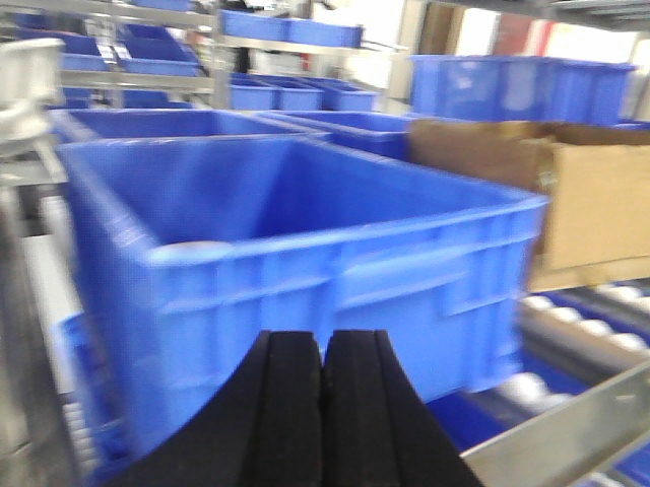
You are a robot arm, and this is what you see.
Tell me the distance from the viewpoint to the blue bin at column 304, row 255. A rough figure will do. Write numbers in words. Answer: twenty-nine centimetres
Of point column 346, row 340 and point column 135, row 362, which is a longer way from the camera? Answer: point column 135, row 362
What is the true 3D distance from point column 95, row 168 to the blue bin at column 304, row 255? A rough figure will do. Write numbers in words. Answer: forty-one centimetres
Is it more than 4 centimetres from the camera to point column 300, row 443? Write 1 for yes and 0 for no. Answer: 1
Taking depth into account, what's the distance between point column 26, row 75 and point column 135, row 362? A rough figure will do. Write numbers in words. Answer: two hundred ten centimetres
